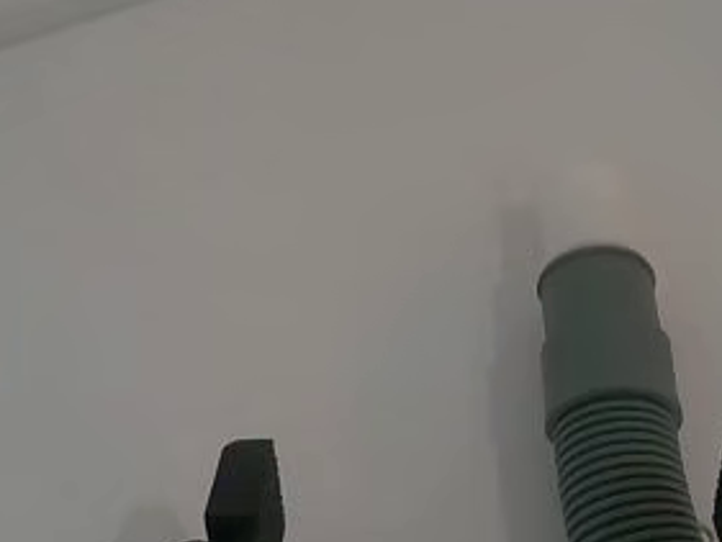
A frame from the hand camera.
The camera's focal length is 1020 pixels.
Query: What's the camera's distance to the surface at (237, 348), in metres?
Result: I'd estimate 0.266 metres.
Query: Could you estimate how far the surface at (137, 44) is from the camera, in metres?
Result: It's 0.343 metres away.
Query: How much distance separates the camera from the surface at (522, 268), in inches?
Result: It's 10.4 inches away.
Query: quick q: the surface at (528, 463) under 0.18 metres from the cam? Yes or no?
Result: No
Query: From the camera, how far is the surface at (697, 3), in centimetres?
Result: The surface at (697, 3) sits about 30.8 centimetres away.
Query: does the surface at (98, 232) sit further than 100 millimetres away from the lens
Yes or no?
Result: Yes
